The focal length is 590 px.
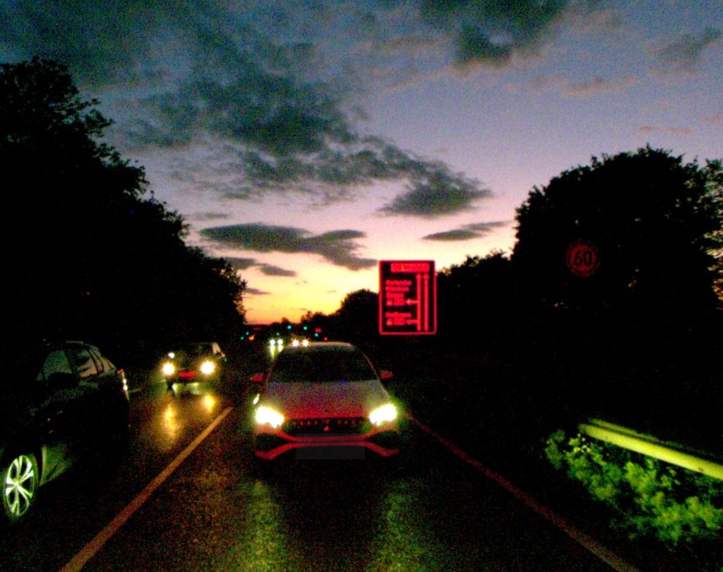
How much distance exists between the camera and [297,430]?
21.0 feet

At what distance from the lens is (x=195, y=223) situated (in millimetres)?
61082

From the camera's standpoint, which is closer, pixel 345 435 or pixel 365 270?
pixel 345 435

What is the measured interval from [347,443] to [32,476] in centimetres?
321

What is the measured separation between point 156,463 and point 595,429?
5.37 m

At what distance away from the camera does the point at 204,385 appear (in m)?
20.2

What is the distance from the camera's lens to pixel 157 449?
8573mm

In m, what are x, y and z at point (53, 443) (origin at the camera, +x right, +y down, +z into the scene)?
(-2.94, 1.47, 5.17)

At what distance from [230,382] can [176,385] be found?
294cm

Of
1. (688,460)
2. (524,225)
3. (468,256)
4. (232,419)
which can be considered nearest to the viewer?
(688,460)

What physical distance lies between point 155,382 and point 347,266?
984cm

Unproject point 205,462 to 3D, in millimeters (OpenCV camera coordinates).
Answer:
(-2160, 2378, 7651)

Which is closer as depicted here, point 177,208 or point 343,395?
point 343,395

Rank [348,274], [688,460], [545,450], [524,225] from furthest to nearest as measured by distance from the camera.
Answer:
[524,225]
[348,274]
[545,450]
[688,460]

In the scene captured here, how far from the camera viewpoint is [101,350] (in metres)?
35.4

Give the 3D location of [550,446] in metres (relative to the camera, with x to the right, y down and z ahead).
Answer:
(1.99, 1.74, 6.55)

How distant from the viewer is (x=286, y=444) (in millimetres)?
6485

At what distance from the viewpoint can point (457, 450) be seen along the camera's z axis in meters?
8.40

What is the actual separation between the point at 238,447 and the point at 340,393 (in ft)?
7.41

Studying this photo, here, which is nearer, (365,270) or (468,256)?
(365,270)

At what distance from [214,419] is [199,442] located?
2568 mm

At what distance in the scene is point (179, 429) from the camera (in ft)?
34.6

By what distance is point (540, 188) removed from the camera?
40377 mm
